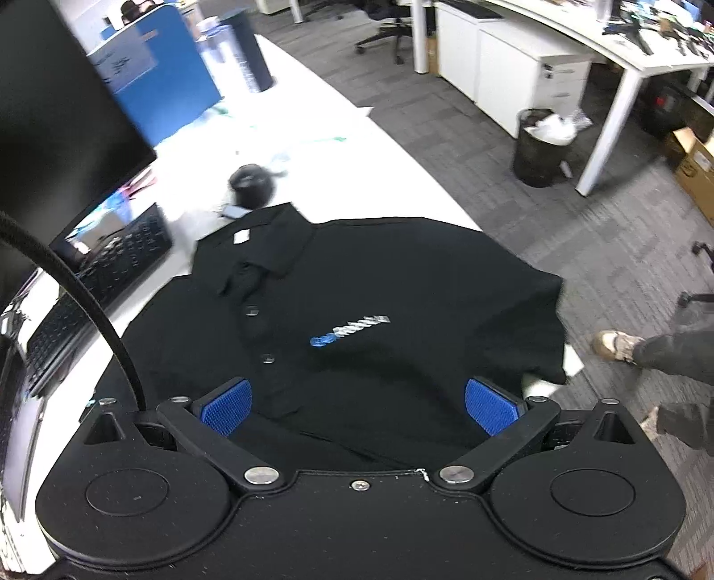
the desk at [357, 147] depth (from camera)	17.7 inches
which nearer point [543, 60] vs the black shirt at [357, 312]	the black shirt at [357, 312]
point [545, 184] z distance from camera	47.8 inches
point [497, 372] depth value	10.9 inches
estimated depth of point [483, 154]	53.0 inches
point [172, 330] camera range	13.9 inches
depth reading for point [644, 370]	34.3 inches
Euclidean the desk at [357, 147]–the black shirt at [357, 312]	10.4 inches
